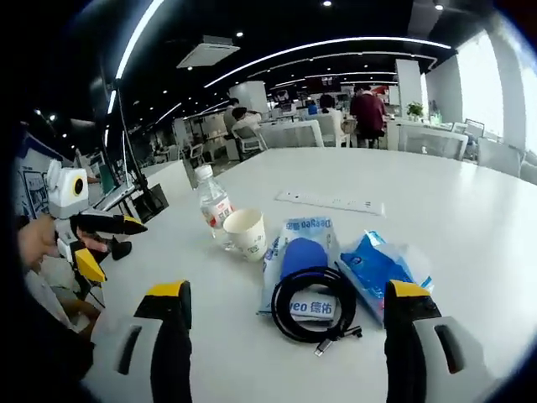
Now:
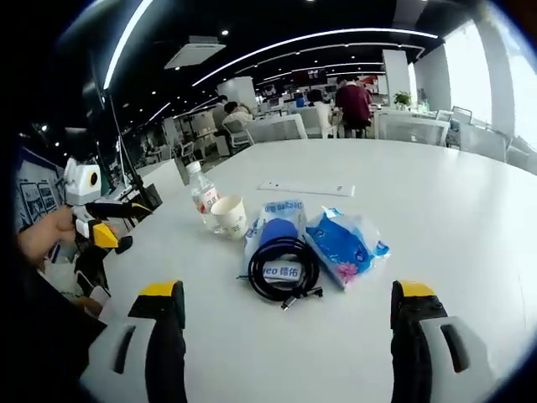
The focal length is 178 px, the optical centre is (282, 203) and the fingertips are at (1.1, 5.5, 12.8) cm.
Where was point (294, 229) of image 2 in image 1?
[323, 253]
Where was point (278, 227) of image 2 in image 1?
[303, 248]
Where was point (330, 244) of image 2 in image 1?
[370, 275]
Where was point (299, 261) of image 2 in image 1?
[331, 294]
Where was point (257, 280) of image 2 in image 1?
[282, 317]
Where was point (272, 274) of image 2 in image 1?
[301, 311]
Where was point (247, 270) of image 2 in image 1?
[269, 304]
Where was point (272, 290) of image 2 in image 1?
[301, 331]
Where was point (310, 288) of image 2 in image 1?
[347, 328]
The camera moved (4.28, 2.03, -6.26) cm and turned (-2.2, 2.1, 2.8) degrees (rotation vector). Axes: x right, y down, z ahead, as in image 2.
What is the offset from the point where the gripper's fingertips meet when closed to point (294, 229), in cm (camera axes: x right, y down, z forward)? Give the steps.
Same point in image 1: (323, 253)
Lens distortion: too large to triangulate
Depth by eye ≈ 37.9 cm
Right of the camera = (x − centre x) × depth / focal length = (294 − 282) × 37.9 / 178 = 2.6 cm
Down from the camera = (y − centre y) × depth / focal length = (229 − 203) × 37.9 / 178 = 5.5 cm
From the fingertips = (right, down, depth) − fingertips = (2.6, 5.5, 37.9) − (1.1, 5.5, 12.8) = (1.5, 0.0, 25.1) cm
Is that point where the fingertips would close? no
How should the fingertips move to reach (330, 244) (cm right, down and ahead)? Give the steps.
Same point in image 1: (370, 275)
Lens distortion: too large to triangulate
Depth by eye ≈ 28.3 cm
Right of the camera ≈ 7.9 cm
Down from the camera ≈ 6.9 cm
From the fingertips = (right, down, depth) − fingertips = (7.9, 6.9, 28.3) − (1.1, 5.5, 12.8) = (6.8, 1.4, 15.5) cm
Is that point where the fingertips would close? no
